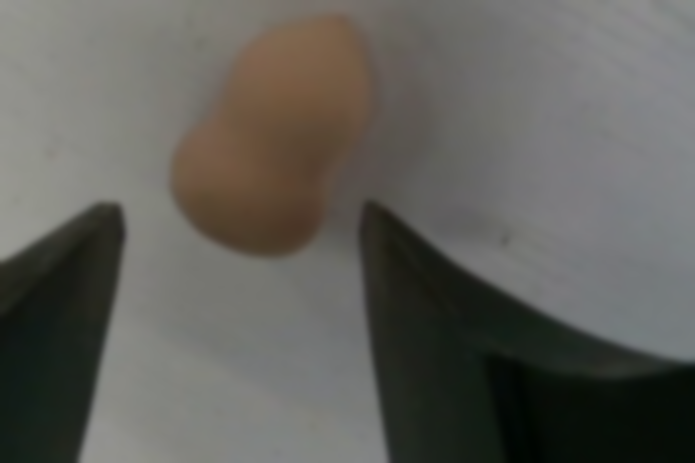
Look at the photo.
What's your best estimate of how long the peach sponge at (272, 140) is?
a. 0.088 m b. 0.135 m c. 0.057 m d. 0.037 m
c. 0.057 m
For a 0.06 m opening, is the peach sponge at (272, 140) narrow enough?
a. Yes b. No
a. Yes
